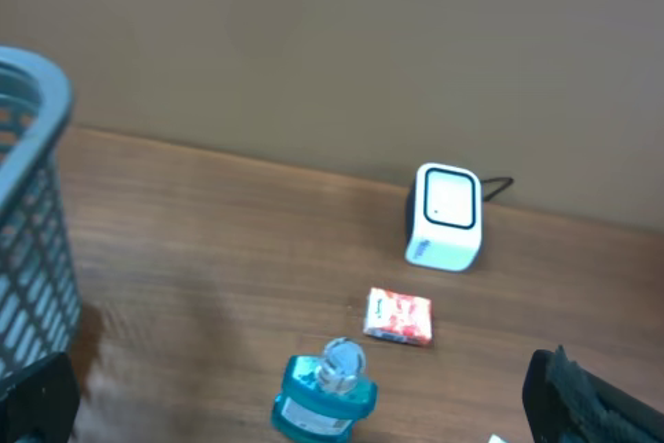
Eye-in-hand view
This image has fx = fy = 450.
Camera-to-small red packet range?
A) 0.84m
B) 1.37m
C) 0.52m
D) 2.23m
C
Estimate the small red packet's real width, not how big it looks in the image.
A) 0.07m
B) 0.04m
A
